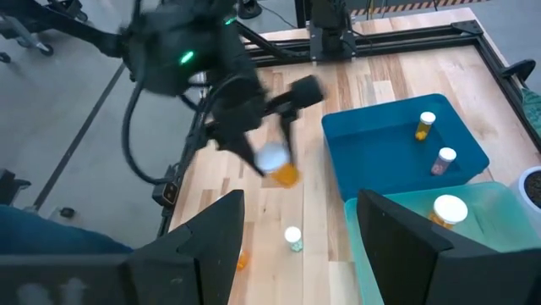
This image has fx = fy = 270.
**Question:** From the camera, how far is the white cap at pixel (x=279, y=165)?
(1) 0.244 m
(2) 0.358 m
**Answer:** (2)

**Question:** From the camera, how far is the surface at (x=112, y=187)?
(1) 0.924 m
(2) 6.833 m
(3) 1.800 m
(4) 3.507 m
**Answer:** (3)

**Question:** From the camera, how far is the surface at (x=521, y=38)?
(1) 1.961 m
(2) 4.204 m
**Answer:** (1)

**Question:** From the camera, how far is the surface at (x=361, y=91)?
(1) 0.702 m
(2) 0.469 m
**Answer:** (1)

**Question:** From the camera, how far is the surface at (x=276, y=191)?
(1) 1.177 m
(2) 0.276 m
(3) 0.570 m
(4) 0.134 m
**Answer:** (3)

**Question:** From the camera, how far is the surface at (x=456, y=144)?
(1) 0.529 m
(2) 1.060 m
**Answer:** (1)

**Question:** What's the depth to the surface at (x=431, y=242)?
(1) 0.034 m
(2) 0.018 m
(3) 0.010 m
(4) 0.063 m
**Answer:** (4)

